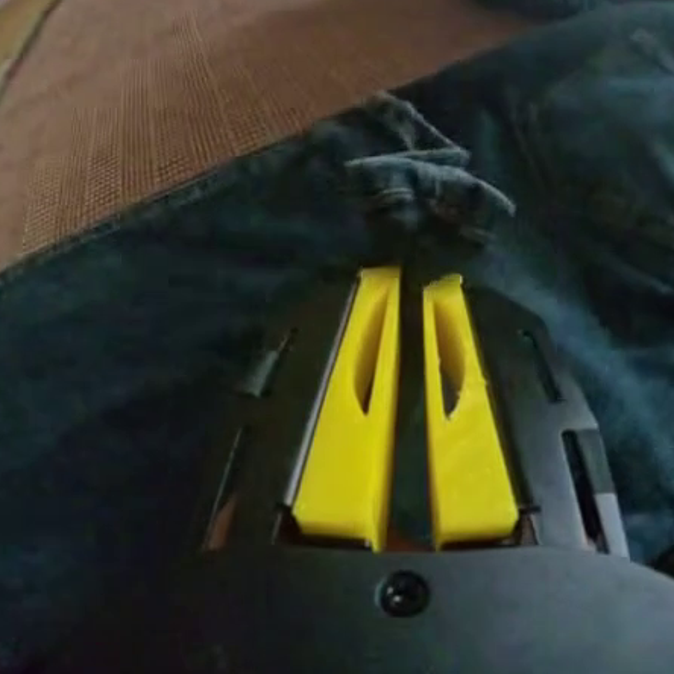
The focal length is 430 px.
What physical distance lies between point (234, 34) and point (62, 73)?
0.886 feet

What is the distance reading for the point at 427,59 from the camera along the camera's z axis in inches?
11.42

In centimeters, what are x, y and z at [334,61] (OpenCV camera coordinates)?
(-1.0, -22.8, 31.3)

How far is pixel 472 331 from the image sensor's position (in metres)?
0.096

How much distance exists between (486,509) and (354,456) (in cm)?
2.5

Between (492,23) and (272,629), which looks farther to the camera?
(492,23)

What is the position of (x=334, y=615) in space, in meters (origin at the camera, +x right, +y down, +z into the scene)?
(-0.002, 0.037, 0.051)

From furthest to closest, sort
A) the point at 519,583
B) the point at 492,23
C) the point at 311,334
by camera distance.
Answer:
the point at 492,23 → the point at 311,334 → the point at 519,583

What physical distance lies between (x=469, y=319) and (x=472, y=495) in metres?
0.046

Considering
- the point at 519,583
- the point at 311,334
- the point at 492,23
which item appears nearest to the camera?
the point at 519,583

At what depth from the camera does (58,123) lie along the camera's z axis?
1.230ft

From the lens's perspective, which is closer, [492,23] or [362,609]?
[362,609]

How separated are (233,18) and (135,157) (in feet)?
0.793

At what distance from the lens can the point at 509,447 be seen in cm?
7.3

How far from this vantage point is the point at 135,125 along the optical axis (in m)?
0.333

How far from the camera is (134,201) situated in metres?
0.279

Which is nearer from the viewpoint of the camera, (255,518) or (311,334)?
(255,518)

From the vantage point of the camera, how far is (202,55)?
0.372 m

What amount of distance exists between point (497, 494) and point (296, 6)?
0.511 m

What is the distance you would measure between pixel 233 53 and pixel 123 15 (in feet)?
1.149

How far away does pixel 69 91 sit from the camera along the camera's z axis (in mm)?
410

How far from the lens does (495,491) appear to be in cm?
6.7

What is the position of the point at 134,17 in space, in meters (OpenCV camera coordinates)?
(-0.327, -0.446, 0.491)
